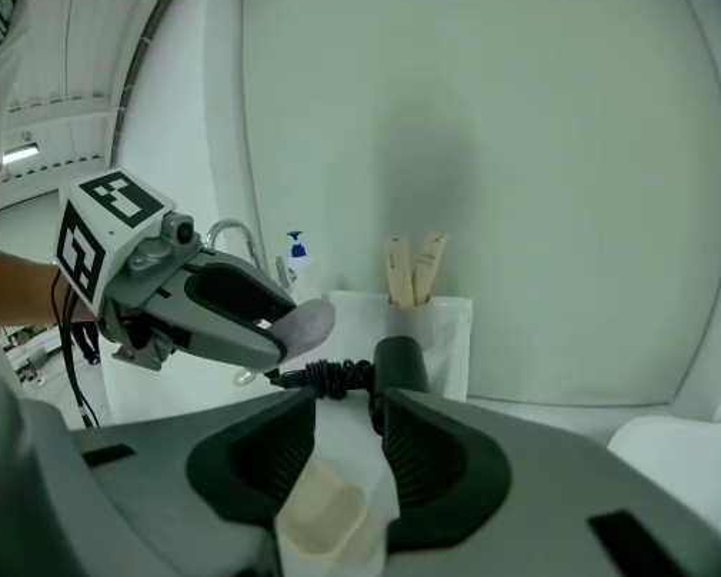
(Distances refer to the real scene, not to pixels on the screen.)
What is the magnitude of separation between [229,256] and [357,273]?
50.2 centimetres

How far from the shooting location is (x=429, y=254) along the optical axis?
36.4 cm

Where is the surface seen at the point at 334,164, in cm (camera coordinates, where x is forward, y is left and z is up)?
(57.2, 7.2, 36.1)

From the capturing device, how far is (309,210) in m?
0.67

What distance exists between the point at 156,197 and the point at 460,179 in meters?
0.54

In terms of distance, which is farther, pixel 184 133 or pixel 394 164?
pixel 184 133

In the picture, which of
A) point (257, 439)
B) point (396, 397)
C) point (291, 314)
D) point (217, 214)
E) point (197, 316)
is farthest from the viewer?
point (217, 214)

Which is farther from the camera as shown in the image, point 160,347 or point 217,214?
point 217,214

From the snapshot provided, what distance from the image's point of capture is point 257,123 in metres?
0.63

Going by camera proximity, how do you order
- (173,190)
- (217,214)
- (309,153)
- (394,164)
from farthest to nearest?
(173,190)
(217,214)
(309,153)
(394,164)

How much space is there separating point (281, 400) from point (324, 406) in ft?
0.70

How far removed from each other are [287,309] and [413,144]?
0.50m

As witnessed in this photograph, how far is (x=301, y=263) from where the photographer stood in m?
0.46

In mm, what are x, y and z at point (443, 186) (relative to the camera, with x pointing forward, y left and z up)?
(470, -200, 241)

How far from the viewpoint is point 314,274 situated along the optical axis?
47.9cm

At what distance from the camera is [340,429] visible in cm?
23.6

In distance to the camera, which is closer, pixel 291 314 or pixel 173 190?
pixel 291 314

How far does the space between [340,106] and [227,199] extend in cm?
51.8

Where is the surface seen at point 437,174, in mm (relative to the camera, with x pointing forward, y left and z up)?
(465, -187, 268)

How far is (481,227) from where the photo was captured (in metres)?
0.47

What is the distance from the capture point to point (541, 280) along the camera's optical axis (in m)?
0.44

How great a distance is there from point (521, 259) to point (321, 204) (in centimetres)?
57.4

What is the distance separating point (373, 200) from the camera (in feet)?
1.85
